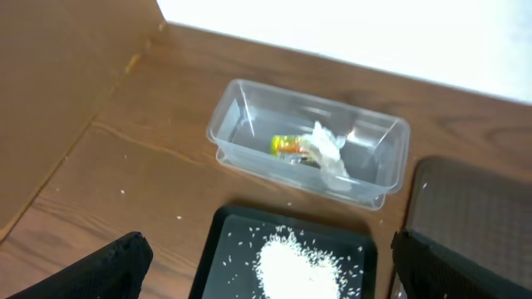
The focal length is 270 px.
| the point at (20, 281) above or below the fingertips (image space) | Below |
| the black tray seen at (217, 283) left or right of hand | Left |
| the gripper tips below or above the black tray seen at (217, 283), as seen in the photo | Above |
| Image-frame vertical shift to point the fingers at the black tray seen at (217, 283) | Down |
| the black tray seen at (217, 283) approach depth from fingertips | 9.2 inches |
